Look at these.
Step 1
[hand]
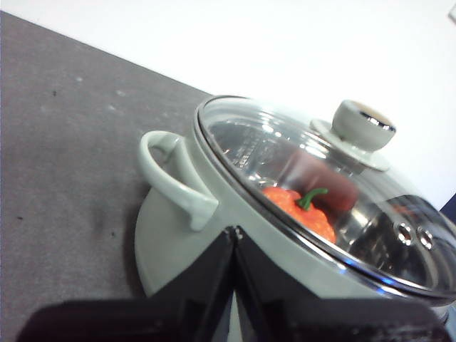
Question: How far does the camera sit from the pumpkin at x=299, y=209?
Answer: ~27.5 cm

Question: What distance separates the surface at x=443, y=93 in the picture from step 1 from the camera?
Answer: ~104.6 cm

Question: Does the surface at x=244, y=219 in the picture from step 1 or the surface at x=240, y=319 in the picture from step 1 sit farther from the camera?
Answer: the surface at x=244, y=219 in the picture from step 1

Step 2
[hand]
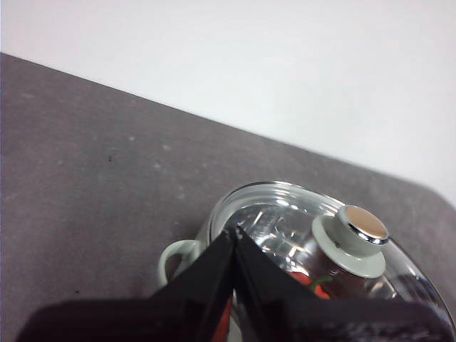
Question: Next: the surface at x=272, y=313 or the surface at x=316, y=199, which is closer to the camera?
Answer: the surface at x=272, y=313

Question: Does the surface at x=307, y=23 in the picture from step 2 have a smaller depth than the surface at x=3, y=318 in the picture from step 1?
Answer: no

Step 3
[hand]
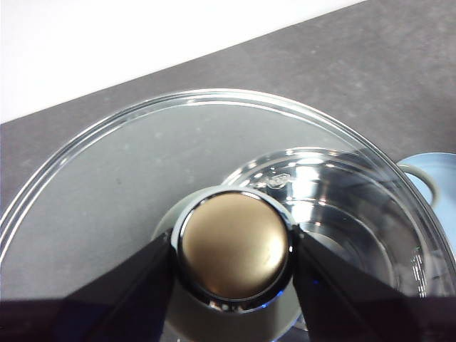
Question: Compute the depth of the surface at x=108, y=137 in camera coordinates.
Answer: ~19.2 cm

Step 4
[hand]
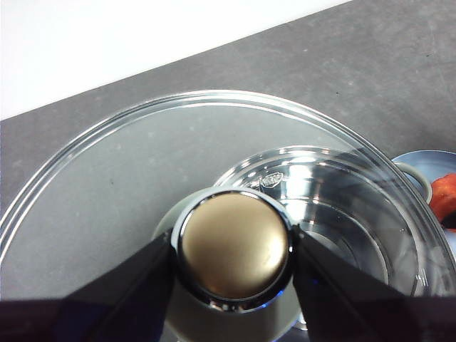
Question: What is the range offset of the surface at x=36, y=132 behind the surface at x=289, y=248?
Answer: ~56.2 cm

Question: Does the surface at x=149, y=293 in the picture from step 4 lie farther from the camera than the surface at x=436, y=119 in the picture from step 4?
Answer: no

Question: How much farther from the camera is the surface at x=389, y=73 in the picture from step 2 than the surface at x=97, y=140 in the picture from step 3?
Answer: 63.4 cm

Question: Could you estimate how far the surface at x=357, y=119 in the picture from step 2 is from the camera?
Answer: ~89.3 cm

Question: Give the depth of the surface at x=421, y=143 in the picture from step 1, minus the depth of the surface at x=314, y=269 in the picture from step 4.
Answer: 107.8 cm

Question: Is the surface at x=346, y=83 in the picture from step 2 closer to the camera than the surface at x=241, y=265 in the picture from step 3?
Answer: no

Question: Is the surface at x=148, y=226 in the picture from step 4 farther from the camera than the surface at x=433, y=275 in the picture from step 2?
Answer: no

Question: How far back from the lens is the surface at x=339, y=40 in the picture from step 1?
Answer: ~82.3 cm

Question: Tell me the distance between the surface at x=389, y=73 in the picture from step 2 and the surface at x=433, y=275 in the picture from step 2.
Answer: ~48.4 cm

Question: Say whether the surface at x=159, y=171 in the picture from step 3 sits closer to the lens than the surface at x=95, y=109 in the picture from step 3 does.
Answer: yes

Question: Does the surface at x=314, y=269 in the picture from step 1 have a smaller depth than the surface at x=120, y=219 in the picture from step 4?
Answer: yes

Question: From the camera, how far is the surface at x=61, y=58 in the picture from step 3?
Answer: ~64.6 cm

